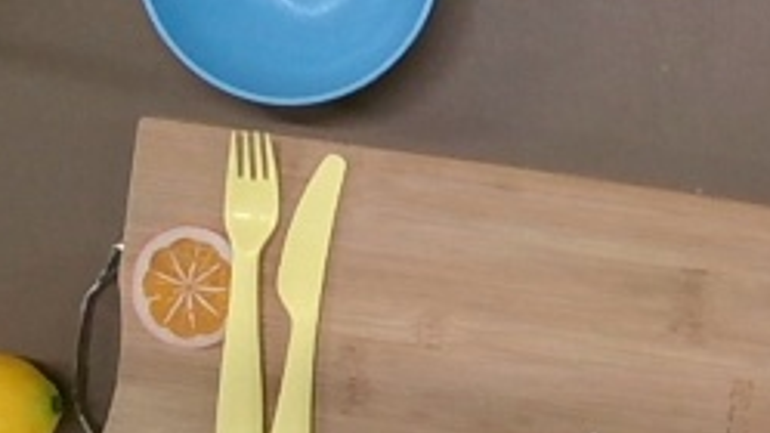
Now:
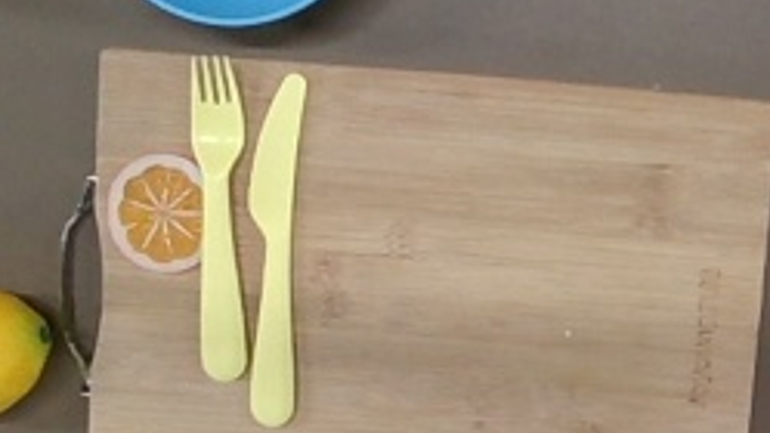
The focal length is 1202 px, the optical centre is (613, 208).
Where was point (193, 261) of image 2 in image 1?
[215, 338]
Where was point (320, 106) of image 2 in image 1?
[357, 189]
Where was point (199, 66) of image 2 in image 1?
[238, 141]
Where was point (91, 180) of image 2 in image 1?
[117, 249]
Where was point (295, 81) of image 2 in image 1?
[334, 163]
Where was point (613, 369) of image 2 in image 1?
out of view
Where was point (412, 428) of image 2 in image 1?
out of view
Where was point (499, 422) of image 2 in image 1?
out of view
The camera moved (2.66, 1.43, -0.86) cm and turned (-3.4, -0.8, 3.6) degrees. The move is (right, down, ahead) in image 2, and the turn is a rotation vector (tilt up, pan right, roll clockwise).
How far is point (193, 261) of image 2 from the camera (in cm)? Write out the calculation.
Match in image 1: (215, 338)
Lens distortion: small
With the camera's turn undone = (215, 338) rotated by (3.4, 0.8, -3.6) degrees = (242, 290)
Shift in x = 242 − 193 = 49 px
Pixels from centre = 242 − 613 = -371 px
Depth = (focal length × move right − pixels from centre × move ahead) / shift = (1202 × 2.66 − (-371) × (-0.86)) / 49 = (3197.32 − 319.06) / 49 = 2878.26 / 49 = 58.7 cm
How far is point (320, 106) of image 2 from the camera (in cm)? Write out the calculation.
Match in image 1: (357, 189)
Lens distortion: small
With the camera's turn undone = (357, 189) rotated by (3.4, 0.8, -3.6) degrees = (371, 133)
Shift in x = 371 − 320 = 51 px
Pixels from centre = 371 − 613 = -242 px
Depth = (focal length × move right − pixels from centre × move ahead) / shift = (1202 × 2.66 − (-242) × (-0.86)) / 51 = (3197.32 − 208.12) / 51 = 2989.2 / 51 = 58.6 cm
